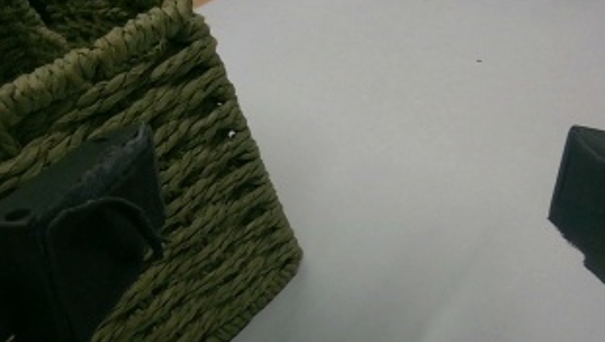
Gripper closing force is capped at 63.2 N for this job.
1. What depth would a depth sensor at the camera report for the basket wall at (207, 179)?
5.2 inches
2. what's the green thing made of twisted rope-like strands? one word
Basket
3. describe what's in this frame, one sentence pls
A green woven basket sits on a plain white surface at the left, with two dark gripper fingers reaching in from the left and right edges.
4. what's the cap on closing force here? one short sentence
The closing force is capped at 63.2 N.
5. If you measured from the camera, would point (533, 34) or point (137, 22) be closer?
Point (137, 22)
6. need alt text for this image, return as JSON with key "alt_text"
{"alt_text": "Wrist camera view of a green woven basket on a white surface between dark gripper fingers"}
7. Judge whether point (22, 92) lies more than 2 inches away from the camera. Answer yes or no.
Yes
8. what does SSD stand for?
Solid-state drive
